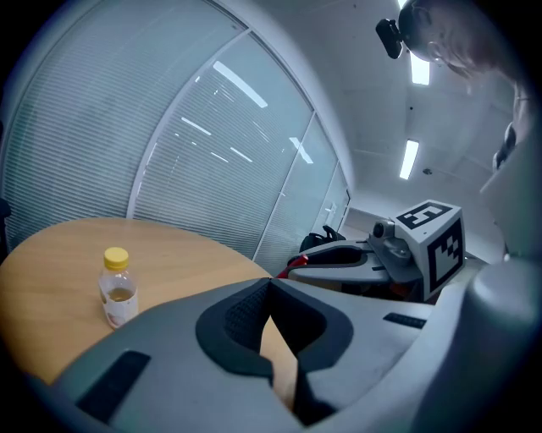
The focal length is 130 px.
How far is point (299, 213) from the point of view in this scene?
1674mm

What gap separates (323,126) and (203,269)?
191.4 centimetres

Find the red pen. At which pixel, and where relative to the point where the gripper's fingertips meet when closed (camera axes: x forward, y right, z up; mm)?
(299, 262), offset (30, 24, 0)

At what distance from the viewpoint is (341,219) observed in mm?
3570

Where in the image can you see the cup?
(116, 289)

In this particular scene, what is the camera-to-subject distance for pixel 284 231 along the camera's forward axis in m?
1.577

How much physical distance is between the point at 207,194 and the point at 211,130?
0.421 metres

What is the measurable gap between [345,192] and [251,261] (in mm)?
3120

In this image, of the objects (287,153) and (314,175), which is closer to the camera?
(287,153)

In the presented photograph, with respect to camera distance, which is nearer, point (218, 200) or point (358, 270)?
point (358, 270)

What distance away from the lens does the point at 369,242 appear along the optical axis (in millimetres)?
146

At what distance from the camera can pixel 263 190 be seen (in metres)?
1.133

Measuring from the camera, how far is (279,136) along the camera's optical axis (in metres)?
1.029

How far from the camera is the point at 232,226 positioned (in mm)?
1035

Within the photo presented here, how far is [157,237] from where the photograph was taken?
0.509m

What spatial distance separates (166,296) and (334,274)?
418 mm

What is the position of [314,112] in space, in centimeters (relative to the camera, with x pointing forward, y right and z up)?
(119.3, 49.8, 120.4)

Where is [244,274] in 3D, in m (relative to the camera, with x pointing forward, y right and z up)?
(0.578, -0.130, -0.283)

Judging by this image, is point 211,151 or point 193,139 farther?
point 211,151
